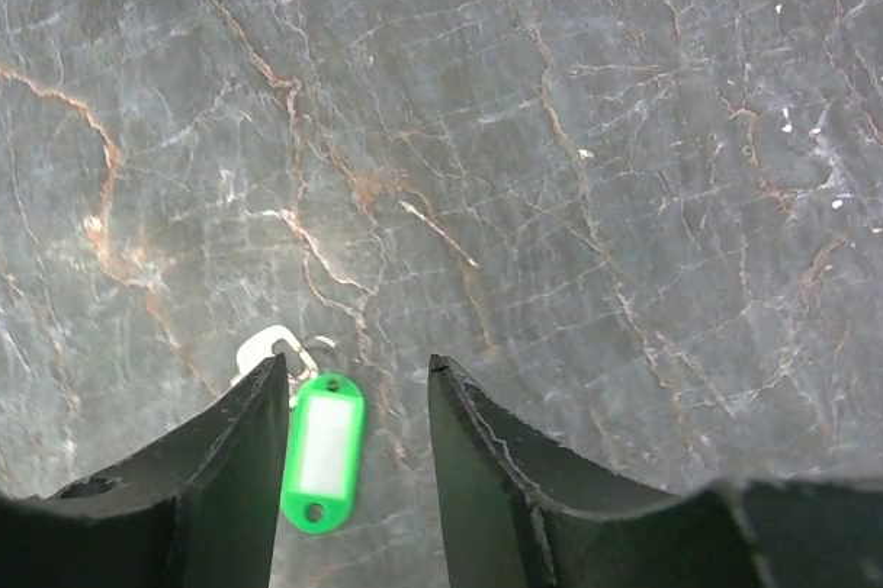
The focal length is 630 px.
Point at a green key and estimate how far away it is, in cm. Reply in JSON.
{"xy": [330, 408], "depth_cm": 19.4}
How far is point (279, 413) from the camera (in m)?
0.13
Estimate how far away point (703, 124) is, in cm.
22.0
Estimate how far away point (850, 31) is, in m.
0.23
